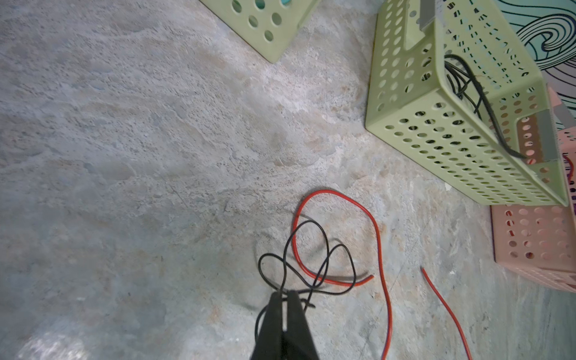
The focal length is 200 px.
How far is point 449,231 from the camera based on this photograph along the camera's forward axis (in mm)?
273

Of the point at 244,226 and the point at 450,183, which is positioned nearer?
the point at 244,226

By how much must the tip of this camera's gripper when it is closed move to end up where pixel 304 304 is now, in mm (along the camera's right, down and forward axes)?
(16, 39, 66)

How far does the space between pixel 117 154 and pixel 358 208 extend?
0.201m

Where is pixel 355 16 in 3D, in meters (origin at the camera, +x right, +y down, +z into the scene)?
(0.092, -0.202, 0.259)

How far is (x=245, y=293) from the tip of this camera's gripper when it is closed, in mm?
60

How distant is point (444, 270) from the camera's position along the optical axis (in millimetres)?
253

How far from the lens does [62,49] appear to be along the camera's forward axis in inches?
4.79

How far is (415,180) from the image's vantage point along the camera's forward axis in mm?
257

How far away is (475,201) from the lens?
0.313 meters

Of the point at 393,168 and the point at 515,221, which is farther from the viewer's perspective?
the point at 515,221

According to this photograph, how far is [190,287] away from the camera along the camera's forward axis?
12.9 centimetres

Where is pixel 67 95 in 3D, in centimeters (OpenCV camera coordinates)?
(-12.8, -4.9, 11.9)

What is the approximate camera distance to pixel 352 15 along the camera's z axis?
0.844ft

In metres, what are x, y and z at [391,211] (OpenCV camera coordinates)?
(0.121, 0.029, 0.227)

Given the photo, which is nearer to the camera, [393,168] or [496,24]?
[393,168]

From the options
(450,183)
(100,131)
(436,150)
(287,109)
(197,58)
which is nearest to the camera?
(100,131)

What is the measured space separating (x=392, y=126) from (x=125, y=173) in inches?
9.29

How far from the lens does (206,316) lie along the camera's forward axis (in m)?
0.131

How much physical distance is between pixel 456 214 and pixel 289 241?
0.273 metres

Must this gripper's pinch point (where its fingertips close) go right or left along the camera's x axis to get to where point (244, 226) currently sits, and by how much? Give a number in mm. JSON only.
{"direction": "left", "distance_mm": 30}

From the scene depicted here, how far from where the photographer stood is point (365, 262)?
19.8 cm

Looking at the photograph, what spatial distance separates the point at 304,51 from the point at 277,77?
51 millimetres

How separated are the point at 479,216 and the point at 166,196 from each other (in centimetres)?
43.2

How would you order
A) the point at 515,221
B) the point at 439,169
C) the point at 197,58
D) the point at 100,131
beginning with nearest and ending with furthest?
the point at 100,131 → the point at 197,58 → the point at 439,169 → the point at 515,221

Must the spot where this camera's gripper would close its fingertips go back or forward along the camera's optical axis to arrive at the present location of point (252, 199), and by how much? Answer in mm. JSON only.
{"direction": "forward", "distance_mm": 62}

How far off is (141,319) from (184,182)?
0.079 meters
